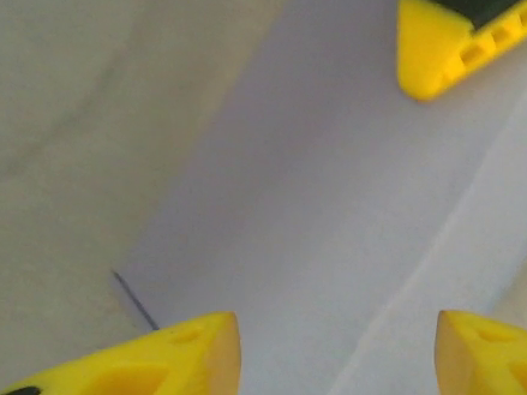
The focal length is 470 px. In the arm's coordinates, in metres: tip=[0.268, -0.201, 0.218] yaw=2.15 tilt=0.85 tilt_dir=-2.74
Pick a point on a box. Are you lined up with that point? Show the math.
Box: pixel (339, 210)
Where the gripper would land, going straight down: (293, 341)
Error right in the picture ~ 0.016 m
Error up in the picture ~ 0.048 m
Picture right, in the arm's axes = (cos(yaw), sin(yaw)) = (cos(2.15), sin(2.15)) = (-0.547, 0.837)
Picture up, in the arm's axes = (-sin(yaw), cos(yaw)) = (-0.837, -0.547)
Move = error right * picture right + error up * picture up = 0.016 * (-0.547, 0.837) + 0.048 * (-0.837, -0.547) = (-0.049, -0.013) m
Target = tip + move = (0.268, -0.201) + (-0.049, -0.013) = (0.219, -0.214) m
Distance to move = sqrt((-0.049)**2 + (-0.013)**2) = 0.051 m
Lined up (within 0.02 m)? 0.051 >= 0.02, so no
